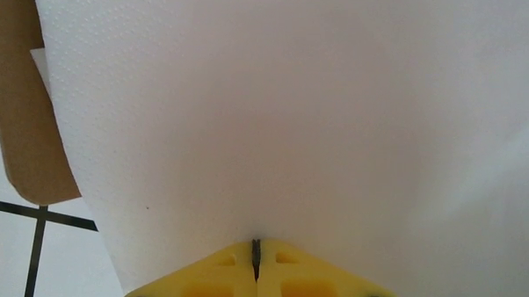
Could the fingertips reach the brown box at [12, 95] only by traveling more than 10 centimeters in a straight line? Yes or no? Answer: no
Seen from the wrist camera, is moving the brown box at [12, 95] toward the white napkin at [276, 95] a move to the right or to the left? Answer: right
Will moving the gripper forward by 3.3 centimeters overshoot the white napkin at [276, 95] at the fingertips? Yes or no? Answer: yes
